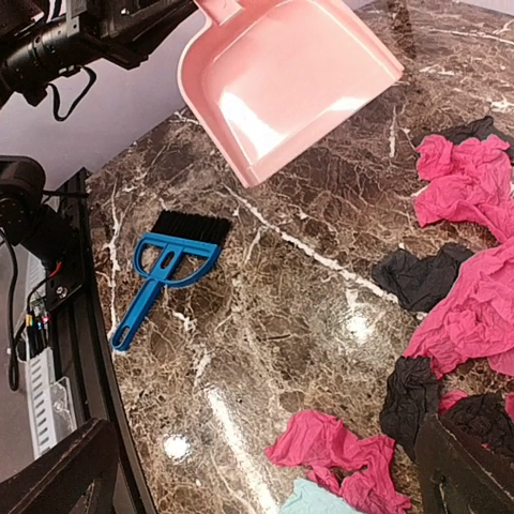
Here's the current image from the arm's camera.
In a copy of this image mirrored top-to-bottom, is the pink scrap at (469, 174) to the left or right of the blue brush at (181, 235)?
right
If the dustpan at (273, 72) is towed to the right on screen, is it being pulled toward the blue brush at (181, 235)?
no
In a y-up frame laid over the photo, is the y component of the offset vector from the dustpan at (273, 72) toward the blue brush at (181, 235) positive or negative?
negative
A gripper sweeps horizontally across the image from the right edge to the left edge. Which does it pass first, the dustpan at (273, 72) or the pink scrap at (469, 174)?
the pink scrap
